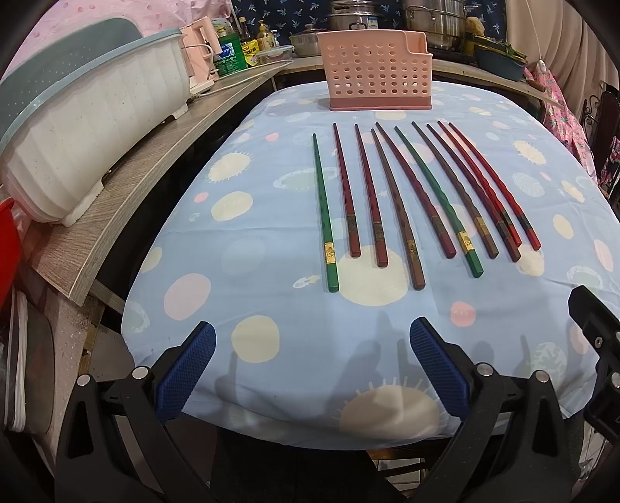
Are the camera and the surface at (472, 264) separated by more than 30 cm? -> No.
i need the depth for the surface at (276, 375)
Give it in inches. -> Somewhere near 5.2 in.
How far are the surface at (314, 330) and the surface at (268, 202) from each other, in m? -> Straight line: 0.140 m.
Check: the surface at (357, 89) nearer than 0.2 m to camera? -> No.
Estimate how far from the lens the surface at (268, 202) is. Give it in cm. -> Looks like 23.5 cm.
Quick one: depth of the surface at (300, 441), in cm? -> 11.6 cm.
